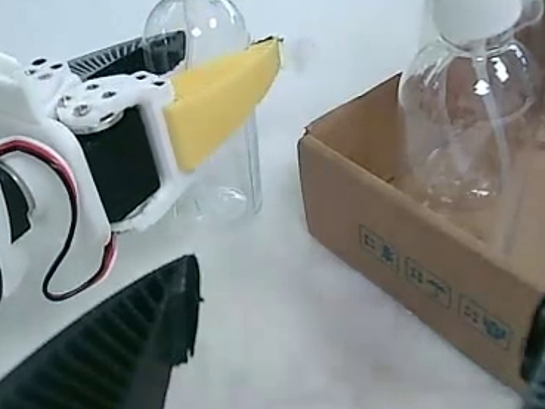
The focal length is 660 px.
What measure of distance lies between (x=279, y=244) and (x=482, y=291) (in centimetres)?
9.9

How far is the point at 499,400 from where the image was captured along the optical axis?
0.725ft

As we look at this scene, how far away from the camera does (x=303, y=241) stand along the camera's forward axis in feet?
0.922

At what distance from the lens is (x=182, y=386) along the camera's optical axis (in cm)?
23.6

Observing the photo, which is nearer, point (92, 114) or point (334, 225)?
point (92, 114)

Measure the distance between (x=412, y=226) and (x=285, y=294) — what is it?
68 mm

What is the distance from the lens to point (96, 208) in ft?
0.655

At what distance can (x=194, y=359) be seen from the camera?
243mm

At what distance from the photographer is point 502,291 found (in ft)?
0.640

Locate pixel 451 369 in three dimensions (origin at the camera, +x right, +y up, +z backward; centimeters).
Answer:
(6.0, -5.6, -23.1)

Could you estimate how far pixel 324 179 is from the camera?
24.2cm

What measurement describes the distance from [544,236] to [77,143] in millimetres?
182

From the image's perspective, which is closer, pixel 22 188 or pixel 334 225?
pixel 22 188

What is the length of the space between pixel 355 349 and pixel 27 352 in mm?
124

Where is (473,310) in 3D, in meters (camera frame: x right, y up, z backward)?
(0.062, -0.033, -0.211)

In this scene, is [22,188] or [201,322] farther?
[201,322]

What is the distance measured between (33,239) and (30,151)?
31 millimetres

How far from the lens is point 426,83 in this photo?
19.6cm

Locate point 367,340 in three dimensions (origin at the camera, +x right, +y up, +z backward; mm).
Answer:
(34, -48, -242)

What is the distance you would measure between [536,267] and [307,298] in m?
0.086

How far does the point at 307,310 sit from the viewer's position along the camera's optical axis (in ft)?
0.835
